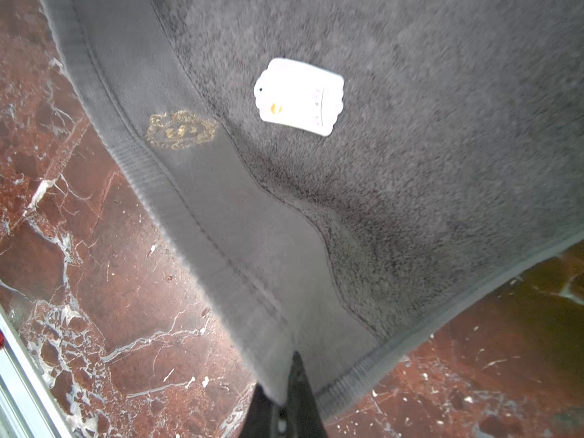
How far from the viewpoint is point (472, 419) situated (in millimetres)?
176

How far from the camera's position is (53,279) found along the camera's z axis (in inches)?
9.22

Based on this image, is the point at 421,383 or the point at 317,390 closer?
the point at 317,390

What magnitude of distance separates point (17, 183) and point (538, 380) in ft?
1.560

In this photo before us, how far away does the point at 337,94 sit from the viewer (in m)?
0.164

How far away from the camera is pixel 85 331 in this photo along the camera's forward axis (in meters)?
0.228

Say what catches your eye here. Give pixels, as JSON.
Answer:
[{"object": "gold crest", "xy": [180, 129]}]

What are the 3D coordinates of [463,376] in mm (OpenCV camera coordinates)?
(119, 103, 178)

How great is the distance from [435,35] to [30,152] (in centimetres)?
37.0

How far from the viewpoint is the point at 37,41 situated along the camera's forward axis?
241 millimetres

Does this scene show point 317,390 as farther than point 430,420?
No

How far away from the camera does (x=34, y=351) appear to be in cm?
23.7

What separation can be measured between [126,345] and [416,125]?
0.290 metres

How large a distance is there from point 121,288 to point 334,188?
21.1 cm

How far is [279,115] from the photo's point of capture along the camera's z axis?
169 mm

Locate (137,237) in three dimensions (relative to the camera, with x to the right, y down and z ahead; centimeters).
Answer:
(-14.2, 1.6, 21.9)

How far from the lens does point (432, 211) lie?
164 millimetres

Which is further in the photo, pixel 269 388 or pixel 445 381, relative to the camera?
pixel 445 381
